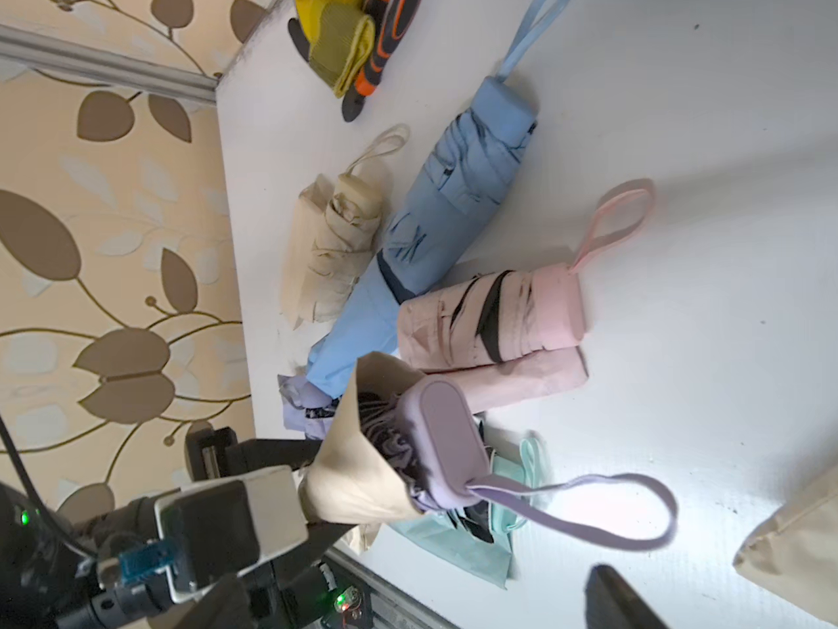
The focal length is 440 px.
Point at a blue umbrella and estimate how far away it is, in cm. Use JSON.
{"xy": [471, 166], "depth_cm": 32.7}
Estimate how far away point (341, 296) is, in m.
0.494
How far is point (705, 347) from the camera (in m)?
0.253
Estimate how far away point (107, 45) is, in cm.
68.8
